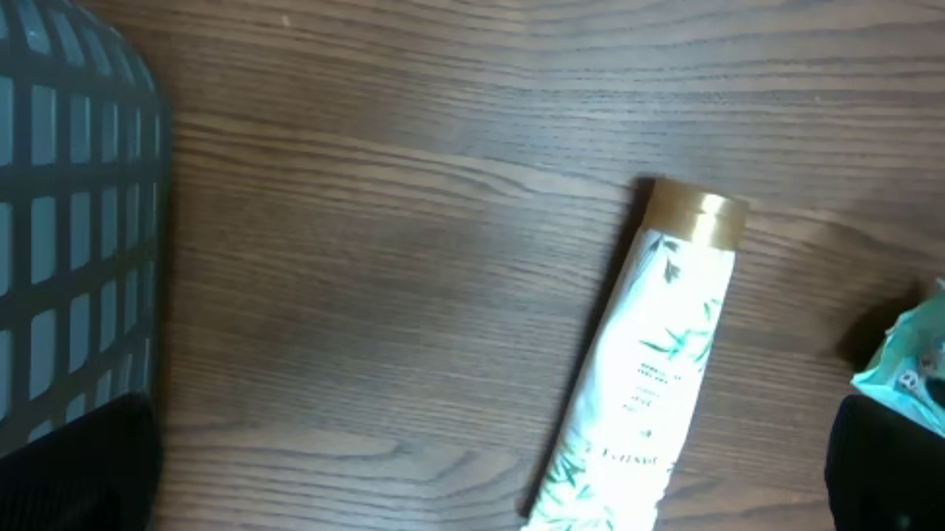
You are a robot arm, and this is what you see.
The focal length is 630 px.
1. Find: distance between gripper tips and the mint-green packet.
32.8 cm
